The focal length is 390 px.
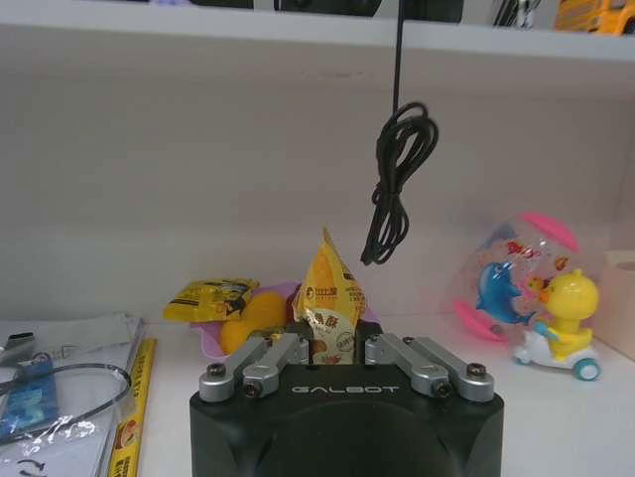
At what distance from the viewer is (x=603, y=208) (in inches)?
23.79

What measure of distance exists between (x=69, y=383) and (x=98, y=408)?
51 mm

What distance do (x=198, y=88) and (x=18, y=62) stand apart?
0.598 feet

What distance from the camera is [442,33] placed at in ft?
0.916

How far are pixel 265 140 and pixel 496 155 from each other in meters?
0.333

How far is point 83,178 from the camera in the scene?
19.69 inches

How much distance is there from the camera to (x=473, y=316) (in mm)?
523

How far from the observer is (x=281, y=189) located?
535 mm

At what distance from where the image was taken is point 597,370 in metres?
0.437

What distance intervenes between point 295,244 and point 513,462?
1.161 feet

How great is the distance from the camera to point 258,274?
0.562 metres

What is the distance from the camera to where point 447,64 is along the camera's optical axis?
1.078 feet

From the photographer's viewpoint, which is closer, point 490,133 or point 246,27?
point 246,27

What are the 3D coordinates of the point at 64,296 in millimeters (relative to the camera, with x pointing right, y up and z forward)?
(-344, -76, 535)

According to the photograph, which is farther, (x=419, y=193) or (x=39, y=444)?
(x=419, y=193)

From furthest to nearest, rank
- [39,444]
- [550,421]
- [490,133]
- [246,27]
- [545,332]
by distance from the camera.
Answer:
1. [490,133]
2. [545,332]
3. [550,421]
4. [39,444]
5. [246,27]

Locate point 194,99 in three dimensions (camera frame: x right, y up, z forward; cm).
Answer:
(-14.9, 18.0, 48.9)
